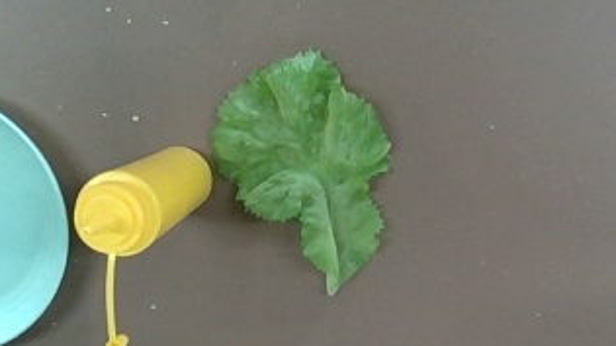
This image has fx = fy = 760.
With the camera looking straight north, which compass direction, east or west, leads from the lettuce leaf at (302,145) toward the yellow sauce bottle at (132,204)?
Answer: west
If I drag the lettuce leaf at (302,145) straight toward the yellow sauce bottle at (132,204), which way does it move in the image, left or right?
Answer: left
